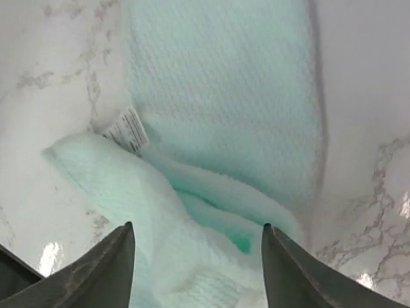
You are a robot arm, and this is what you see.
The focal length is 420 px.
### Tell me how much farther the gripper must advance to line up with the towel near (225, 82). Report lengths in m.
0.143 metres.

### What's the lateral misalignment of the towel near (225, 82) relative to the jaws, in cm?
Right: 1.8 centimetres.

